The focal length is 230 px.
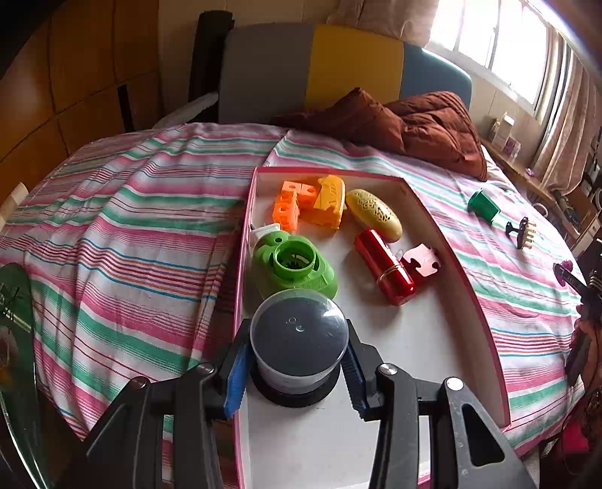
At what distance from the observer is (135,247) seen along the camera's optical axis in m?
0.201

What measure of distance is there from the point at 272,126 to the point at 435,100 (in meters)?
0.525

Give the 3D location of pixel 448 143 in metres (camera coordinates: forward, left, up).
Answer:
(0.370, -0.330, 0.257)

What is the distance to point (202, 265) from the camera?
19.4 cm

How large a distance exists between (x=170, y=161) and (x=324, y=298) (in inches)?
13.98

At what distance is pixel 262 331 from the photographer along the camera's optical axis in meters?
0.092

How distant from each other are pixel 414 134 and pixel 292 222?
36.9cm

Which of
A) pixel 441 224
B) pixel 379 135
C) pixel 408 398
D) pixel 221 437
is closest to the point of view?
pixel 408 398

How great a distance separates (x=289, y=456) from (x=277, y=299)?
0.101m

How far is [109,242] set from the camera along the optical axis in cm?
19.7

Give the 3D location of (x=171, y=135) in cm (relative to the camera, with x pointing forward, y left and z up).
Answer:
(38.0, 26.2, 26.7)

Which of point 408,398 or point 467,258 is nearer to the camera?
point 408,398

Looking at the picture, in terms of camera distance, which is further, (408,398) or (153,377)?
(153,377)

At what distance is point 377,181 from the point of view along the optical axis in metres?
0.263

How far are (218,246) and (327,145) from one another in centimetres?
28.5

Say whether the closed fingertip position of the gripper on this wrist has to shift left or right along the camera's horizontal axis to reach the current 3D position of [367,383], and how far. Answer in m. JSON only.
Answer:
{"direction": "right", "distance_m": 0.024}

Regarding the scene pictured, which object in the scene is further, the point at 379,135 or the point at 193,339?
the point at 379,135

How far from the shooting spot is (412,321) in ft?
0.552

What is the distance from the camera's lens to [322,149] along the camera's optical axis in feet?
1.172

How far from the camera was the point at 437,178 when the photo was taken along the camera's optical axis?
0.365 meters

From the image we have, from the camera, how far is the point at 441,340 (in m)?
0.158

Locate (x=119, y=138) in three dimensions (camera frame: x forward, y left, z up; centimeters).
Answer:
(41.7, 47.5, 33.2)

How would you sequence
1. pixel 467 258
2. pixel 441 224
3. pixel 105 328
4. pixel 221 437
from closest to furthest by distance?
pixel 221 437 → pixel 105 328 → pixel 467 258 → pixel 441 224

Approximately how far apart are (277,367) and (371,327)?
0.339ft

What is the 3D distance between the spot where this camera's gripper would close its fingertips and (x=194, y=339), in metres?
0.070

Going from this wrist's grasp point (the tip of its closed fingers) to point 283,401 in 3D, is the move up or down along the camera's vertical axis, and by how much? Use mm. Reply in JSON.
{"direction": "down", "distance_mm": 49}

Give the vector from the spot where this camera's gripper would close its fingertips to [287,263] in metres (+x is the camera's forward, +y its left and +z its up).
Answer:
(0.028, 0.005, 0.034)
